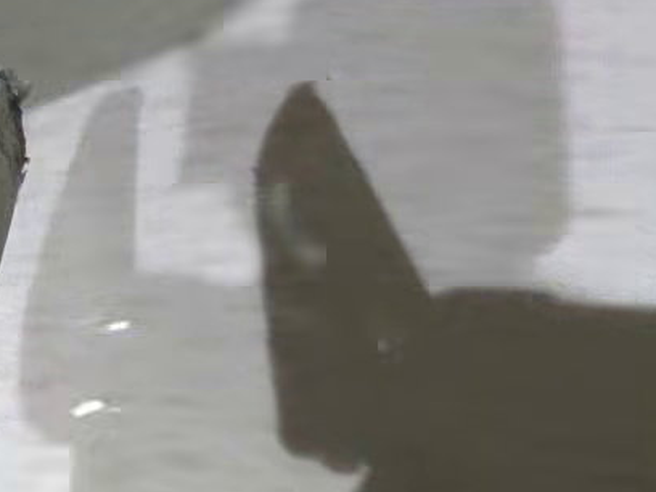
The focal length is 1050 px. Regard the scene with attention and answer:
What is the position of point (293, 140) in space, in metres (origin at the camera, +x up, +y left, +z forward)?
(0.020, 0.006, 0.195)

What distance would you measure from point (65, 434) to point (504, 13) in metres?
0.112

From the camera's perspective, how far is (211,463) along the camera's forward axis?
0.188m

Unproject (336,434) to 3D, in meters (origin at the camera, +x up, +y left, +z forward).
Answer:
(-0.032, -0.002, 0.183)

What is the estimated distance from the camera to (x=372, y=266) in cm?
18.6

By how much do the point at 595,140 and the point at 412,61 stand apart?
0.036 metres

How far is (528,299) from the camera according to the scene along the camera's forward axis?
17.8cm

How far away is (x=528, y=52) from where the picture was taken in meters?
0.185

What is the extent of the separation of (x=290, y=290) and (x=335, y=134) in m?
0.030

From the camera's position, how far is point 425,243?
18.4 centimetres

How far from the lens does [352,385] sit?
18.4 centimetres

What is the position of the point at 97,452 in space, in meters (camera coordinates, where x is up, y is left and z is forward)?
(-0.037, 0.042, 0.194)

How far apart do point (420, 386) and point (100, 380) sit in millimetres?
60

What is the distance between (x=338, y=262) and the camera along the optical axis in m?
0.188

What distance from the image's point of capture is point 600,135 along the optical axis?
0.179m

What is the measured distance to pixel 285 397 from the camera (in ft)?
0.612

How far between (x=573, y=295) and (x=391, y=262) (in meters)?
0.032
